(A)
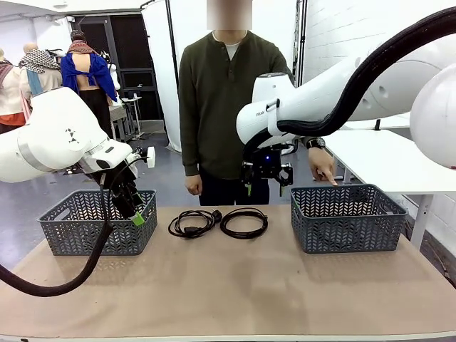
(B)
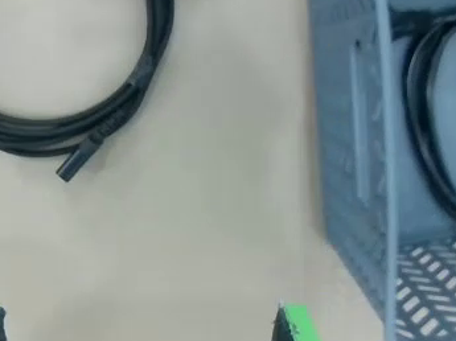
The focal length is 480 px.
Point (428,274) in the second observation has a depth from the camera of 28.6 cm.
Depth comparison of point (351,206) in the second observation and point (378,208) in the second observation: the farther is point (351,206) in the second observation.
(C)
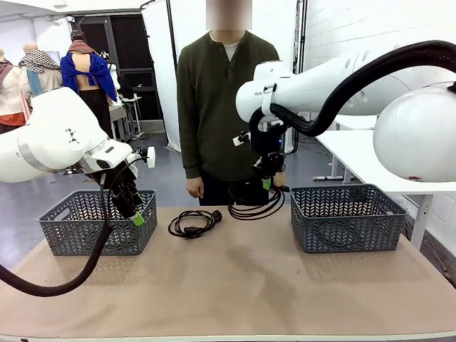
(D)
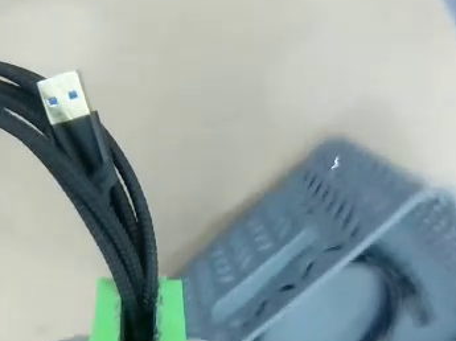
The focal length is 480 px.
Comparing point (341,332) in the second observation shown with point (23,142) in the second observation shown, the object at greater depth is point (341,332) in the second observation shown.
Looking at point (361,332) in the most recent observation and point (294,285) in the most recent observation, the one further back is point (361,332) in the most recent observation.
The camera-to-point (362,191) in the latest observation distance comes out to 27.0 cm.
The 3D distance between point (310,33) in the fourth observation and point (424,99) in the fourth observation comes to 11.0 cm.
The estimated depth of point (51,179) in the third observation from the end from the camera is 29.7 cm.
